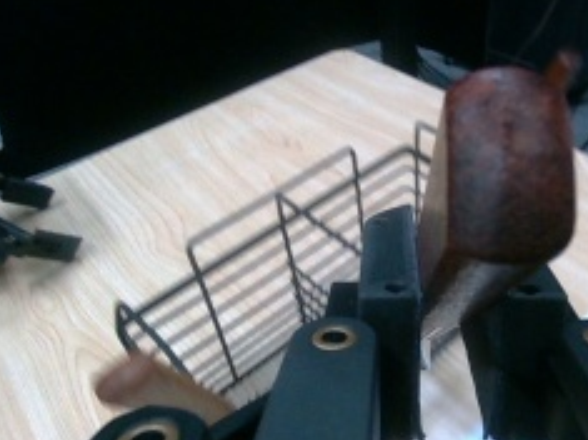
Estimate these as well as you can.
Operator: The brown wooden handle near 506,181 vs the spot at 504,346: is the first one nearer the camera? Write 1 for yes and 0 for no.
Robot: 1
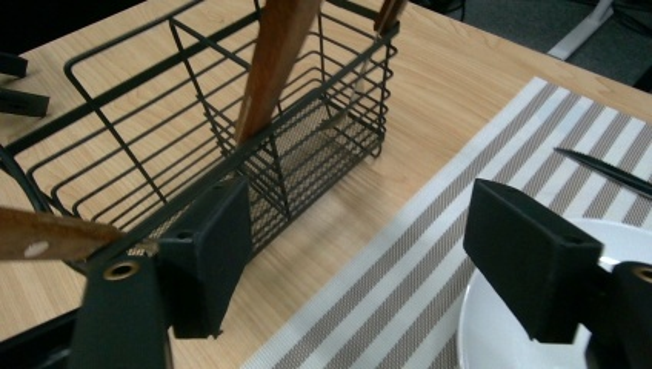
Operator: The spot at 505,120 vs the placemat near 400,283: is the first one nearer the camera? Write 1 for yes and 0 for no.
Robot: 0
